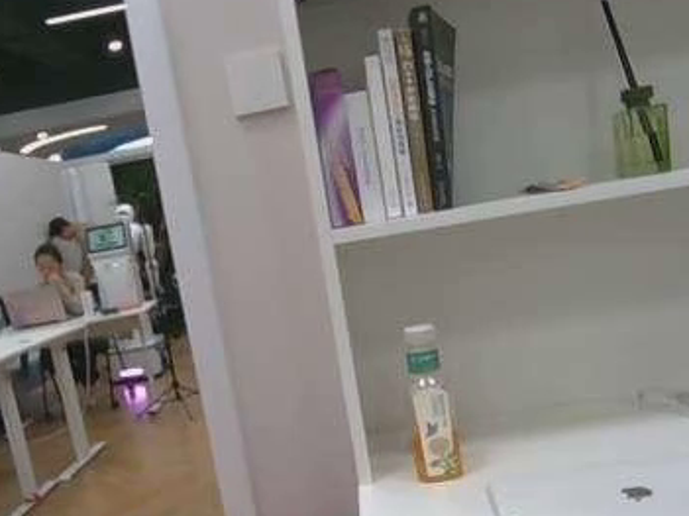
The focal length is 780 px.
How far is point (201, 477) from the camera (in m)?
3.52
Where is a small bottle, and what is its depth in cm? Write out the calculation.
Pixel: (436, 444)
Edges: (419, 327), (441, 482)
Span in pixels = sqrt((441 - 419)^2 + (482 - 327)^2) = 157 px
Physical span: about 20.4 cm
Distance from the camera = focal length * physical span / span in pixels = 780 * 20.4 / 157 = 101.4 cm
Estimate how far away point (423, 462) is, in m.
1.01
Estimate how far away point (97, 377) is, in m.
5.57
